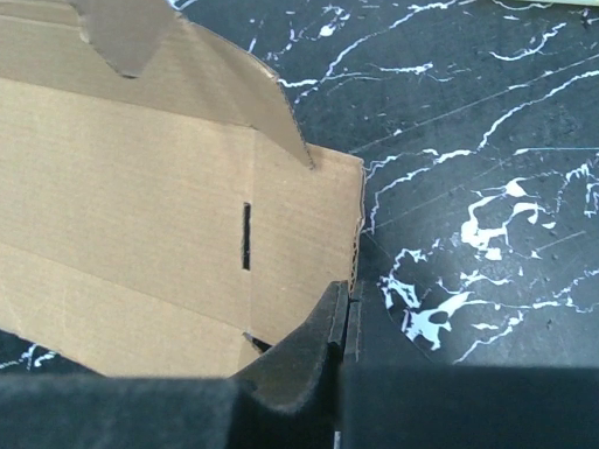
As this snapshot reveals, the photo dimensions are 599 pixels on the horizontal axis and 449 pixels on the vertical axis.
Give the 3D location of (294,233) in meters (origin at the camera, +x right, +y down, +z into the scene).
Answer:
(-0.001, 0.004, 0.196)

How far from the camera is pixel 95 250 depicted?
9.94 inches

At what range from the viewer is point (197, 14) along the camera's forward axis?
0.298 meters

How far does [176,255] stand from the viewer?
0.760 ft

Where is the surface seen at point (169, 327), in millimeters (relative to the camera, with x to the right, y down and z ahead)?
(-58, 47, 242)

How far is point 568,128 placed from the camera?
23.5 centimetres

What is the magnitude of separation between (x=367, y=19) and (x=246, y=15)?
0.223 feet

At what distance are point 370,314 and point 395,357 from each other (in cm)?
2.8

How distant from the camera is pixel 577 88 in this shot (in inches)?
9.28

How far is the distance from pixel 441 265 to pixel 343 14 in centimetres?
14.5

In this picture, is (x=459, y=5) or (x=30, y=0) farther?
(x=459, y=5)

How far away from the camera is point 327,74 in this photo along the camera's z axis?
27.3cm

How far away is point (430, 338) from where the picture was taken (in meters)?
0.244

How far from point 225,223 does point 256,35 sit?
0.126m

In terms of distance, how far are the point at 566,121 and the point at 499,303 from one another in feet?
0.319

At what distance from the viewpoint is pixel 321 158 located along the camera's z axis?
0.588 feet

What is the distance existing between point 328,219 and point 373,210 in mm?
81

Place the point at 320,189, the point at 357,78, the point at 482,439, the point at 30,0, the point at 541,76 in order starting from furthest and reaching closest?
1. the point at 357,78
2. the point at 541,76
3. the point at 30,0
4. the point at 320,189
5. the point at 482,439

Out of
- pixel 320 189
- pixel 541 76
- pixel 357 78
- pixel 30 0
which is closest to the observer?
pixel 320 189

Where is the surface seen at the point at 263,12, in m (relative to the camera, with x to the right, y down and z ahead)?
(-0.019, -0.117, 0.287)

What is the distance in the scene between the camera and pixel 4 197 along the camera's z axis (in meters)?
0.271

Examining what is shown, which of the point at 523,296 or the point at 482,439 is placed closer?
the point at 482,439
